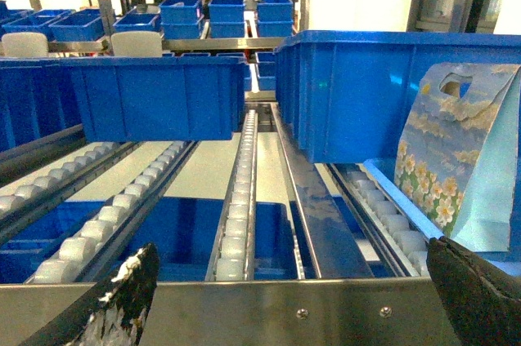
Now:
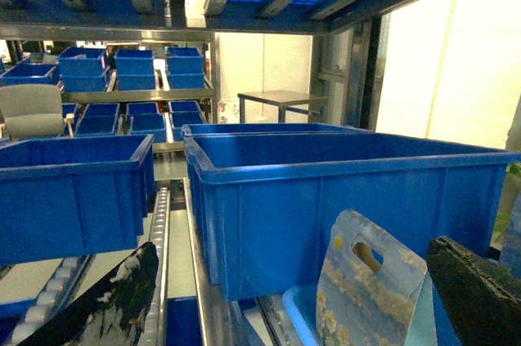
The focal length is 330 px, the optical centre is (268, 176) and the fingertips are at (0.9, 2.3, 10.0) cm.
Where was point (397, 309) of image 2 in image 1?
[479, 117]
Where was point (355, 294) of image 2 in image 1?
[437, 129]
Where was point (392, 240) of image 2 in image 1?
[484, 65]
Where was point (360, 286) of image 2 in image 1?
[444, 115]
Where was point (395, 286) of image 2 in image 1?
[480, 96]
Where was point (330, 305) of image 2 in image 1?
[410, 150]
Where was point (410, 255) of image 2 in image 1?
[501, 66]
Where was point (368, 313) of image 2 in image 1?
[449, 138]
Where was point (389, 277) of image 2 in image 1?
[476, 92]
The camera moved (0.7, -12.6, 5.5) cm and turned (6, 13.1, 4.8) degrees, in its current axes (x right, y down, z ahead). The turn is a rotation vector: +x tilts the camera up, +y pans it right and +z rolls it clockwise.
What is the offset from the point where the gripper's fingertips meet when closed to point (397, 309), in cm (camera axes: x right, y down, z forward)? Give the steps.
In image 1: (479, 117)
Lens distortion: small
Without the rotation = (479, 117) rotated by (-6, -13.1, -4.8) degrees = (379, 144)
Parallax in y = 144 - 309 = -165 px
Pixels from centre = 144 - 176 = -32 px
Depth = (focal length * move down - pixels from centre * move ahead) / parallax = (330 * (-12.6) - (-32) * 5.5) / (-165) = (-4158 - (-176)) / (-165) = -3982 / (-165) = 24.1 cm
Right of the camera ~ 9.5 cm
Down from the camera ~ 9.9 cm
From the fingertips = (right, down, depth) - fingertips = (9.5, 9.9, 24.1) - (0.9, 2.3, 10.0) = (8.6, 7.6, 14.1) cm
Between the fingers? no
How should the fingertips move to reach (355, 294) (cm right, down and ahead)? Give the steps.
In image 1: (437, 129)
Lens distortion: small
Without the rotation = (437, 129) rotated by (-6, -13.1, -4.8) degrees = (347, 157)
Parallax in y = 157 - 294 = -137 px
Pixels from centre = 157 - 176 = -19 px
Depth = (focal length * move down - pixels from centre * move ahead) / parallax = (330 * (-12.6) - (-19) * 5.5) / (-137) = (-4158 - (-104.5)) / (-137) = -4053.5 / (-137) = 29.6 cm
Right of the camera ~ 7.8 cm
Down from the camera ~ 10.8 cm
From the fingertips = (right, down, depth) - fingertips = (7.8, 10.8, 29.6) - (0.9, 2.3, 10.0) = (6.9, 8.5, 19.6) cm
Between the fingers? no
